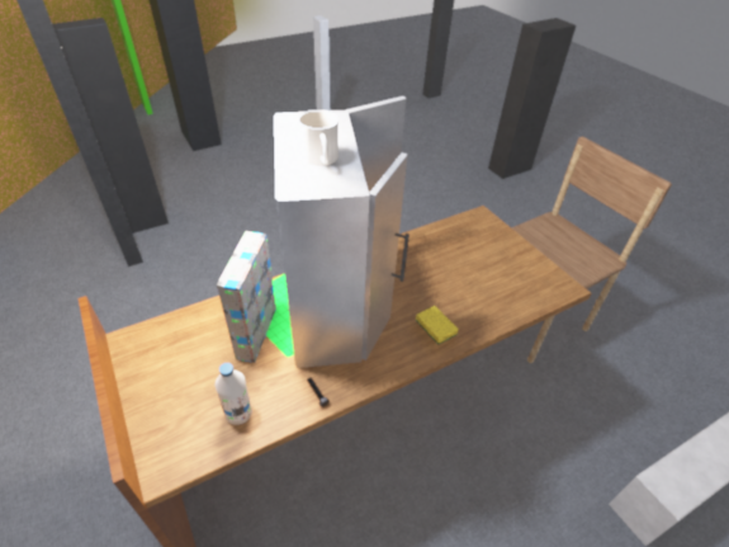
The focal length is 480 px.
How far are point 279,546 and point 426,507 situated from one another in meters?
0.542

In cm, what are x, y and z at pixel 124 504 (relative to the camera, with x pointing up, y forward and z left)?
(-84.3, 173.9, 87.5)

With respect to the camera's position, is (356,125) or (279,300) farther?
(279,300)

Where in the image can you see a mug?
(318, 141)

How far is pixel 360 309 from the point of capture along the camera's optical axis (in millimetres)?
1180

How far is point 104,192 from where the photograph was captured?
232.4 centimetres

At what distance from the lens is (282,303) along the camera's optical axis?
1478 millimetres

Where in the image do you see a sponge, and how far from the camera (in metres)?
[436,325], 1.402 metres

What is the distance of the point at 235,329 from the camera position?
122.6 centimetres

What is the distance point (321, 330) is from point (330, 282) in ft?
0.555

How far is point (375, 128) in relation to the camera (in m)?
1.294

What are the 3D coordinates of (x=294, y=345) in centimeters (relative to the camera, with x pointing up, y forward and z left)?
(-18.6, 124.2, 18.0)

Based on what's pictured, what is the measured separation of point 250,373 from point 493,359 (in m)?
1.346

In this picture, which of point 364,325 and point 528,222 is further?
point 528,222

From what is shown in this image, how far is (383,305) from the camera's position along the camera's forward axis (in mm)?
1317

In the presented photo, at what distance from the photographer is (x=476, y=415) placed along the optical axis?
205.7 cm

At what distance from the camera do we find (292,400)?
123.7cm

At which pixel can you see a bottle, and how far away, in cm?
(233, 395), 109.8 cm

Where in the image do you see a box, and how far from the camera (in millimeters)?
(247, 296), 1182 millimeters

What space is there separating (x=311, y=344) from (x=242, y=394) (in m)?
0.217

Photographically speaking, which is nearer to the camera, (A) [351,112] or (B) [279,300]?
(A) [351,112]
